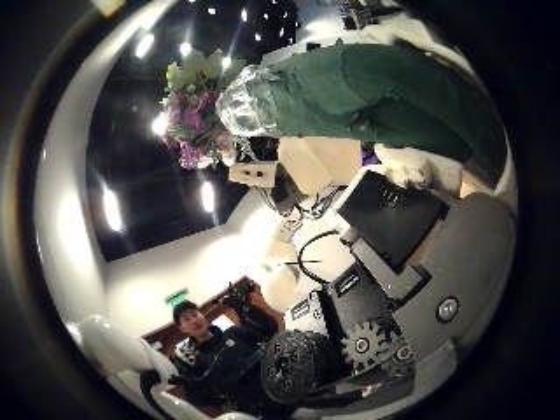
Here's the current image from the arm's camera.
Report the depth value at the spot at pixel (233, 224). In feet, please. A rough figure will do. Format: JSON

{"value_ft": 10}

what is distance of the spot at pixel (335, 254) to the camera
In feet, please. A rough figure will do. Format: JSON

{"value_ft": 6}

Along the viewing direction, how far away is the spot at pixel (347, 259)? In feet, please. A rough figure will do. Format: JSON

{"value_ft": 6}

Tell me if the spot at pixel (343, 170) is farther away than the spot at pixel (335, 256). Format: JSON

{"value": false}

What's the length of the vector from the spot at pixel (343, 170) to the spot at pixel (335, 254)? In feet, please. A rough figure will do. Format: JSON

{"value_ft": 7}

